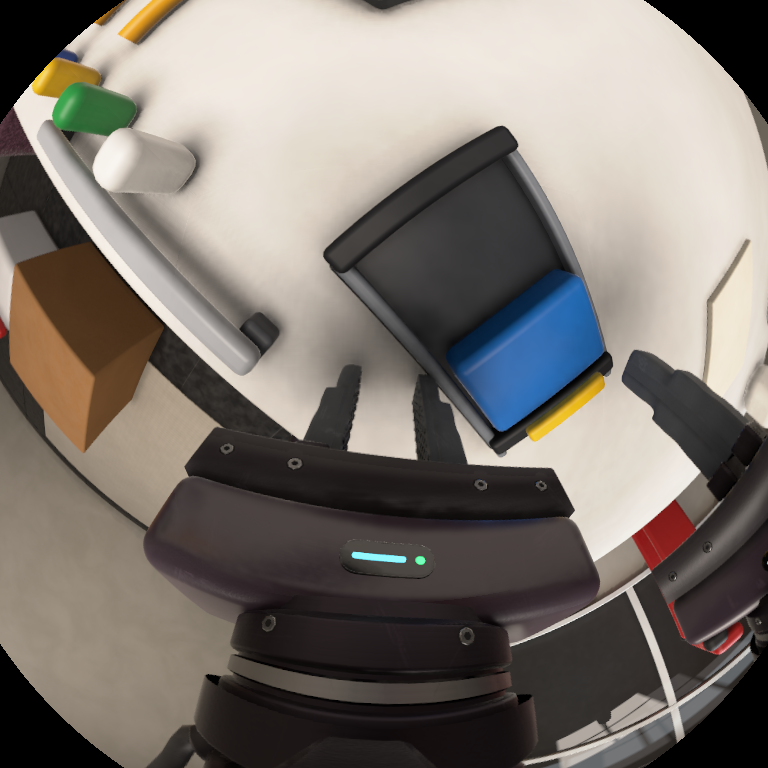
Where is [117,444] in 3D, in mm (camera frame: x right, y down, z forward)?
(-1617, 367, 1118)

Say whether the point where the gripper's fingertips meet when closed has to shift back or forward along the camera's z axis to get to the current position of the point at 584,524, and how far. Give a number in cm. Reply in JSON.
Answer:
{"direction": "forward", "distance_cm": 17.9}

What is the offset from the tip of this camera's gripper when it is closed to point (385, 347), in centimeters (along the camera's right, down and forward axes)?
(-0.1, -2.2, 0.0)

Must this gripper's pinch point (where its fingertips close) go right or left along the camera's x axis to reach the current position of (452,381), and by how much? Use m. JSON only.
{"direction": "right", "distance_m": 0.038}

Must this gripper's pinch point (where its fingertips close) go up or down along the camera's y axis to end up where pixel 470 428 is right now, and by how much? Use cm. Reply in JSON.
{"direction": "down", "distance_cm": 3.3}

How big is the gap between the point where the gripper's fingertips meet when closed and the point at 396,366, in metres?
0.014

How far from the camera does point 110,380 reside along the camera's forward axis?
2.007ft

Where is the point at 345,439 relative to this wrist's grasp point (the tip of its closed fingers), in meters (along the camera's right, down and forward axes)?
(-0.017, 0.021, -0.059)

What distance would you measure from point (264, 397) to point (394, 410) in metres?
0.088

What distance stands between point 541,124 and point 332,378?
21.0 centimetres

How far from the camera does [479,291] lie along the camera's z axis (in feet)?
0.465

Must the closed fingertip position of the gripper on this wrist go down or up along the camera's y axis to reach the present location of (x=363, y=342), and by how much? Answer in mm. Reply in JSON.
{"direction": "up", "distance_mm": 25}

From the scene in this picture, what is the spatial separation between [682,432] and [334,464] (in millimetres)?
141

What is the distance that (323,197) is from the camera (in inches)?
4.65

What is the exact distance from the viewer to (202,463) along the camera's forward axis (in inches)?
2.42

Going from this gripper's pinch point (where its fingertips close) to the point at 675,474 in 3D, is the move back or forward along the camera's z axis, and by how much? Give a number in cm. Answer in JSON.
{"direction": "forward", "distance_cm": 18.0}

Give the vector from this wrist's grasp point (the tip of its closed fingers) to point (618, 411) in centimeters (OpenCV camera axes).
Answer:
(23.5, 2.8, 4.9)

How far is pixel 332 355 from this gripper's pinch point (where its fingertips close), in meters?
0.037

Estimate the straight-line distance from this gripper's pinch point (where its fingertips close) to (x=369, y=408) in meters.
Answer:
0.029

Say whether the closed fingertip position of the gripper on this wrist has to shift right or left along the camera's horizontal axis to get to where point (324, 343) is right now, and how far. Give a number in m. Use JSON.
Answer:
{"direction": "left", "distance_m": 0.037}
